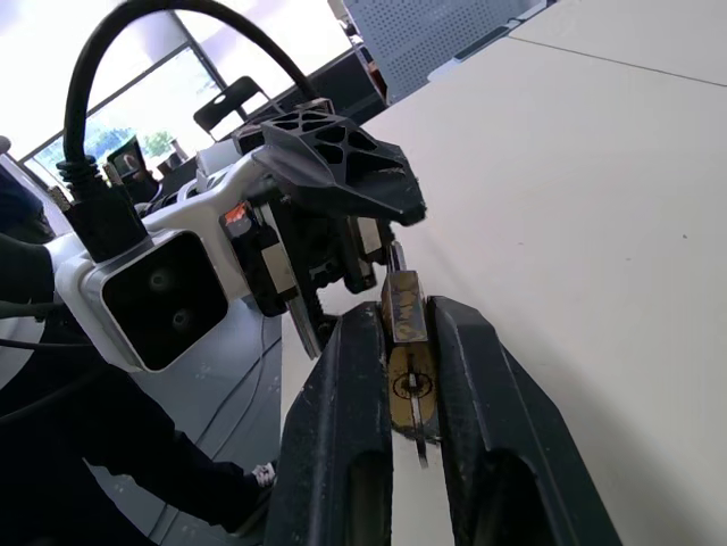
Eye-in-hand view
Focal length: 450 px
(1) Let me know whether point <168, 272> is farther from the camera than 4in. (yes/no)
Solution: yes
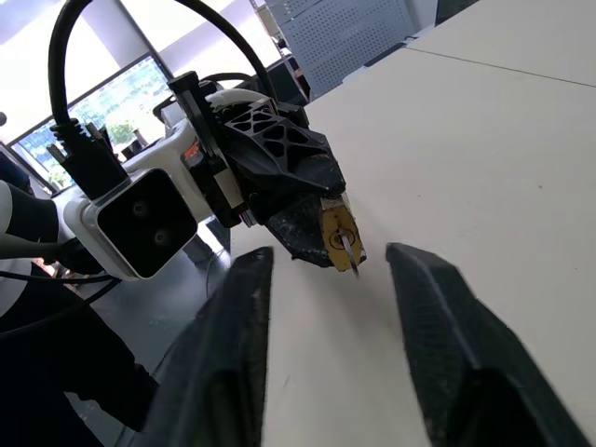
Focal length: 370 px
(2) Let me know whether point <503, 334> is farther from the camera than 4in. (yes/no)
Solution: no
